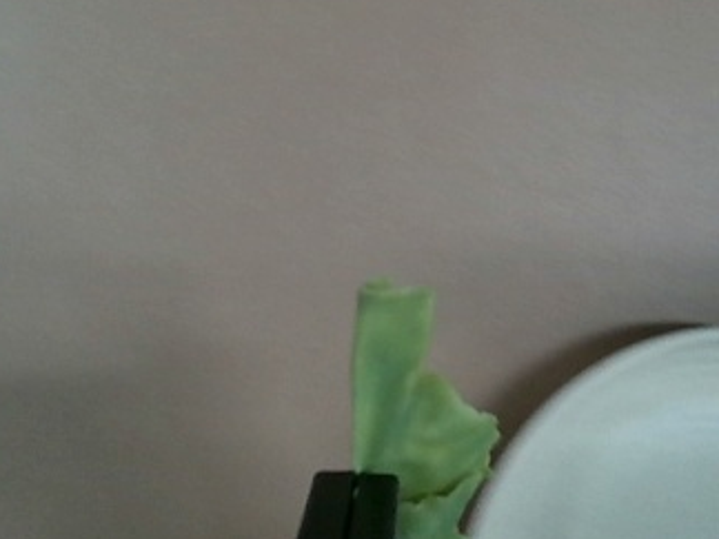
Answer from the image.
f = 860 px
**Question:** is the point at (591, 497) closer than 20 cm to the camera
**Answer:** No

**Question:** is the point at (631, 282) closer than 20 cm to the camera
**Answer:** No

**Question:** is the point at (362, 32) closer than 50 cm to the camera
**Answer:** Yes

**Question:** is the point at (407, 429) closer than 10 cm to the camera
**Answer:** No

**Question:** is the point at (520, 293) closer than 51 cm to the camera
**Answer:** Yes

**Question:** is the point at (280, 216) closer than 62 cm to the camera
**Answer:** Yes

